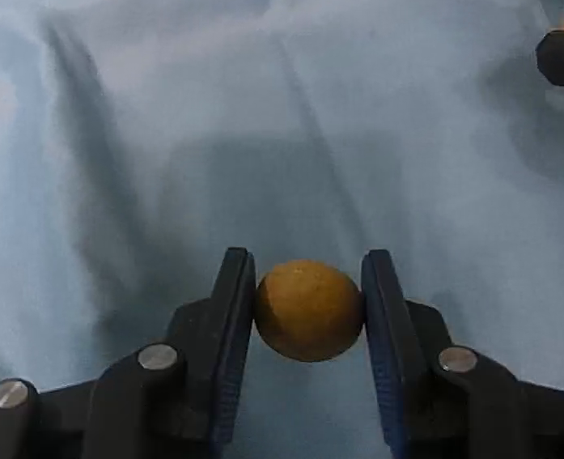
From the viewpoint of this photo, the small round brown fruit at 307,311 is 109 mm away.
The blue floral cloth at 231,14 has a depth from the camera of 212 mm.
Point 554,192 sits 184 mm from the camera.
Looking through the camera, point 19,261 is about 155 mm away.
